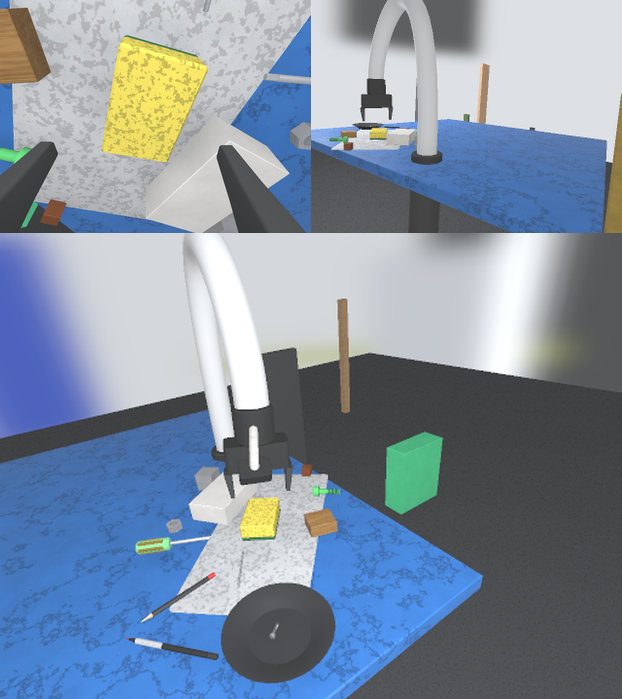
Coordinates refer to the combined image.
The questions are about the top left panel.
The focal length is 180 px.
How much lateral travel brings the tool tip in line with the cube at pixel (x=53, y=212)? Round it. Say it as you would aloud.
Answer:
Left by twelve centimetres
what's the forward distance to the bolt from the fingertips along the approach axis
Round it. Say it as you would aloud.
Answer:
Five centimetres
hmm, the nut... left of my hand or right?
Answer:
Right
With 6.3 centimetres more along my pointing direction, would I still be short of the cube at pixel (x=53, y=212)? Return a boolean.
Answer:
False
